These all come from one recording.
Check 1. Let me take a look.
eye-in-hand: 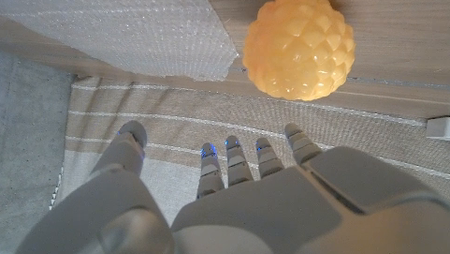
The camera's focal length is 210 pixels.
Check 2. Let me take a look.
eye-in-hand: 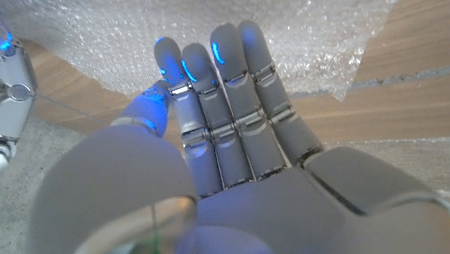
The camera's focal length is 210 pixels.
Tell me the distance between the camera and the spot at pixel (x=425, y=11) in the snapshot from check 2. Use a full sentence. The spot at pixel (x=425, y=11) in the snapshot from check 2 sits 20.3 centimetres from the camera.
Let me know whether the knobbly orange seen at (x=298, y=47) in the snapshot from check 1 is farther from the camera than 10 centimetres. Yes
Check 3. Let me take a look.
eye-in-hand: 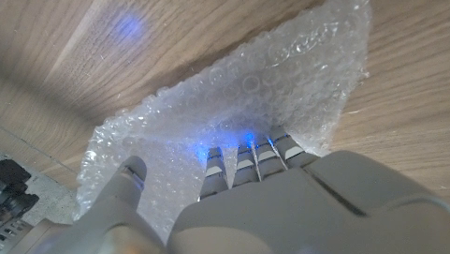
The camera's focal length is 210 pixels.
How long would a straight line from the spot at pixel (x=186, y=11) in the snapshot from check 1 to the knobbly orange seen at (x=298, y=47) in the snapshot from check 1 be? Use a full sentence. The 3D distance between the spot at pixel (x=186, y=11) in the snapshot from check 1 and the knobbly orange seen at (x=298, y=47) in the snapshot from check 1 comes to 15.1 centimetres.
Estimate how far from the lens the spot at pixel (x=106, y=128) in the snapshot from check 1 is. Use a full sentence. The camera sees the spot at pixel (x=106, y=128) in the snapshot from check 1 at a depth of 89.8 centimetres.
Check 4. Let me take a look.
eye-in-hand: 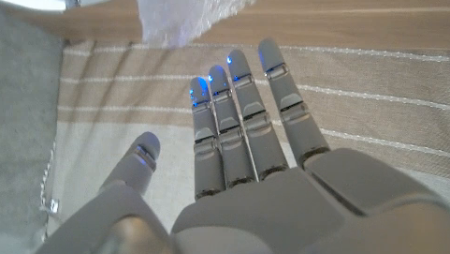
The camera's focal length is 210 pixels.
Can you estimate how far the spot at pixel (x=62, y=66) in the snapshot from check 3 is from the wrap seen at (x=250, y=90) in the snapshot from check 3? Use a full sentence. Measured point to point, the wrap seen at (x=250, y=90) in the snapshot from check 3 and the spot at pixel (x=62, y=66) in the snapshot from check 3 are 18.6 centimetres apart.
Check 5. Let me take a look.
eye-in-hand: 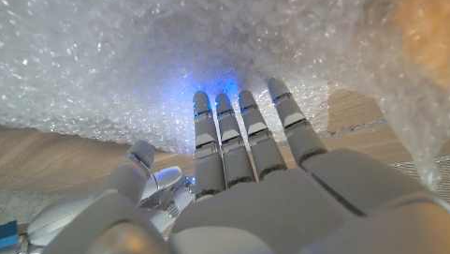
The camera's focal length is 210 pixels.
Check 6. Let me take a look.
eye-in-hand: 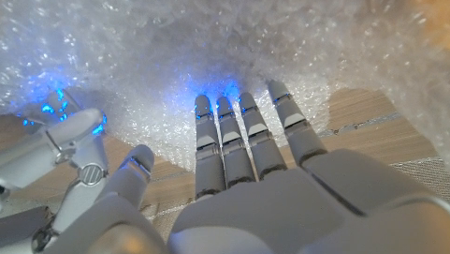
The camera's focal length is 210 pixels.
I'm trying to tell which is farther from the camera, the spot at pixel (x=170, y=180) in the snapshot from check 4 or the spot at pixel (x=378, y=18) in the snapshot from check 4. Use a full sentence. Checking the spot at pixel (x=170, y=180) in the snapshot from check 4 against the spot at pixel (x=378, y=18) in the snapshot from check 4, the farther from the camera turns out to be the spot at pixel (x=170, y=180) in the snapshot from check 4.
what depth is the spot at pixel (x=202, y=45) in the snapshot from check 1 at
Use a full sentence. In camera coordinates, the spot at pixel (x=202, y=45) in the snapshot from check 1 has a depth of 34.3 centimetres.
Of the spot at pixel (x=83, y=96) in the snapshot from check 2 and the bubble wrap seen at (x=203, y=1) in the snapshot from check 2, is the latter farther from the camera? No
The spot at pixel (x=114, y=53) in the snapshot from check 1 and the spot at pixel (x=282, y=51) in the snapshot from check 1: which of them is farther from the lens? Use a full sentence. Of the spot at pixel (x=114, y=53) in the snapshot from check 1 and the spot at pixel (x=282, y=51) in the snapshot from check 1, the one with the larger depth is the spot at pixel (x=114, y=53) in the snapshot from check 1.
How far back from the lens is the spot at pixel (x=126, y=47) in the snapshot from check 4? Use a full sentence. Relative to the camera, the spot at pixel (x=126, y=47) in the snapshot from check 4 sits at a depth of 81.0 centimetres.
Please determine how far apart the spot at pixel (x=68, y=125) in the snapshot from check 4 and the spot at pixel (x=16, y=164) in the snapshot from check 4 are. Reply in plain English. Straight-line distance, the spot at pixel (x=68, y=125) in the snapshot from check 4 to the spot at pixel (x=16, y=164) in the snapshot from check 4: 22.0 centimetres.
